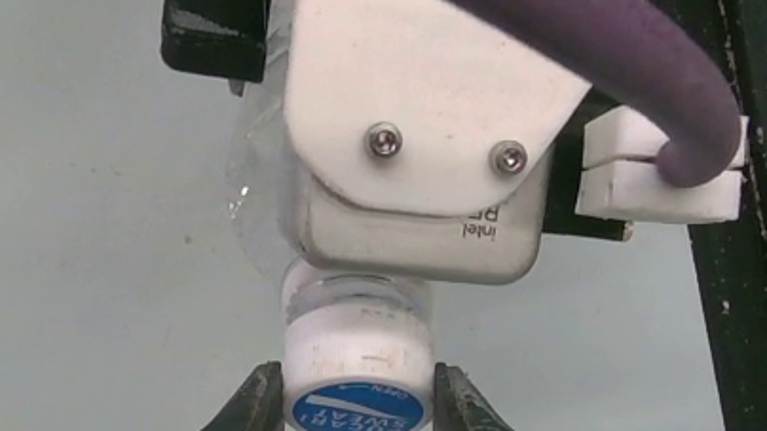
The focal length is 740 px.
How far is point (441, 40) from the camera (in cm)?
10.9
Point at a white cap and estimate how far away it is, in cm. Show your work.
Position in the image: (357, 354)
Edge pixels: (283, 370), (433, 370)
Size in pixels = 433 − 283 = 150 px
Real size ≈ 2.7 cm
Depth = focal length × real size ÷ size in pixels = 740 × 2.7 ÷ 150 = 13.3 cm
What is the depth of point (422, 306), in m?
0.141
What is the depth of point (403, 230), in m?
0.119
